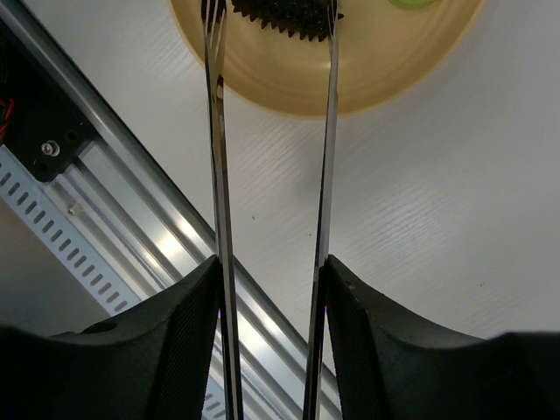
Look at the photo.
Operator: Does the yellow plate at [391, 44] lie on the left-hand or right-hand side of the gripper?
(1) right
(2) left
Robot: (1)
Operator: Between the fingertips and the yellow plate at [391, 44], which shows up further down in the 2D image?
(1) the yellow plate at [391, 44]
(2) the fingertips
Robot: (2)
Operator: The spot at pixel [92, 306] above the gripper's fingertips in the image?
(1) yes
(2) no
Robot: (2)
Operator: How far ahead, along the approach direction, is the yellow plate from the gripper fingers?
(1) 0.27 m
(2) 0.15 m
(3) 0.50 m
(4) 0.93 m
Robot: (2)
